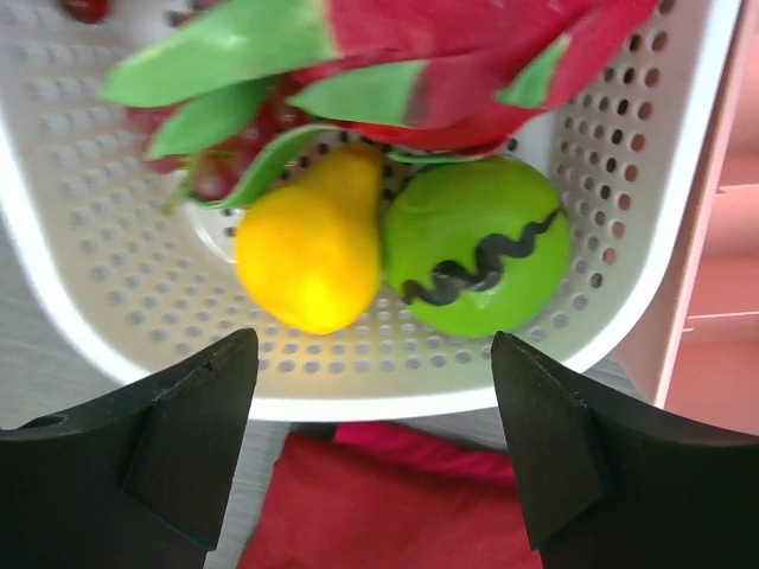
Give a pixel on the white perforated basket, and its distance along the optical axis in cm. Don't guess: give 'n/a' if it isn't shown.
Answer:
x=107, y=321, 18.4 centimeters
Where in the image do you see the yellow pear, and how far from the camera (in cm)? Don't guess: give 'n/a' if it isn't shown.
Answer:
x=311, y=243, 18.0 centimeters
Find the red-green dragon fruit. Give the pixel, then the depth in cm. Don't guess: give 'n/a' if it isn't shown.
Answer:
x=391, y=53, 14.3 centimeters
